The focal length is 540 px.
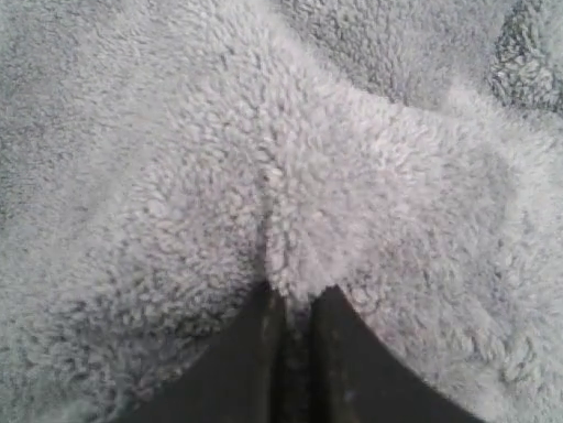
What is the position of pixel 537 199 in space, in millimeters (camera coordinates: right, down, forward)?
(70, -3, 148)

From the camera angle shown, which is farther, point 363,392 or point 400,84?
point 400,84

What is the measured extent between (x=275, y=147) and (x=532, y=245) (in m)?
0.075

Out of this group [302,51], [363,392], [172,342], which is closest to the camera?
[363,392]

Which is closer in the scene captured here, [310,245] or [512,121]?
[310,245]

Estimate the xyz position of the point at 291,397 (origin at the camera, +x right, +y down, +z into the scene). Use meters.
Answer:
(0.002, 0.039, 0.116)

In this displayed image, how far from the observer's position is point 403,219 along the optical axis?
0.433ft

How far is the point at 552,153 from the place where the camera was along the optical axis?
154mm

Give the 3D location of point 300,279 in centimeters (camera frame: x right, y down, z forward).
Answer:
(0.4, 1.5, 11.8)

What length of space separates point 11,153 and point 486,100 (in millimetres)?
140

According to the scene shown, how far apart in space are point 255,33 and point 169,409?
10.3 centimetres

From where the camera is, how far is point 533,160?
15.0 cm

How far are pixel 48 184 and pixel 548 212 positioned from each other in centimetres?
13.9

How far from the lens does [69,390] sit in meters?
0.123

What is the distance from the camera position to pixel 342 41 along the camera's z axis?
0.481 ft

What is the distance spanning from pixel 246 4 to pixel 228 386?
0.354 ft

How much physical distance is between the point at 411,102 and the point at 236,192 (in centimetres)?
5.7

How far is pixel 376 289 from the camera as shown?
127 mm

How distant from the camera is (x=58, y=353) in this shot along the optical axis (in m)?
0.124

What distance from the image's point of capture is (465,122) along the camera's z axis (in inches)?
5.77

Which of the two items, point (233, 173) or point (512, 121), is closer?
point (233, 173)

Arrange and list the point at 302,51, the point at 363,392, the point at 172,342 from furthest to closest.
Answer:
1. the point at 302,51
2. the point at 172,342
3. the point at 363,392

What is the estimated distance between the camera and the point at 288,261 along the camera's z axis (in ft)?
0.391
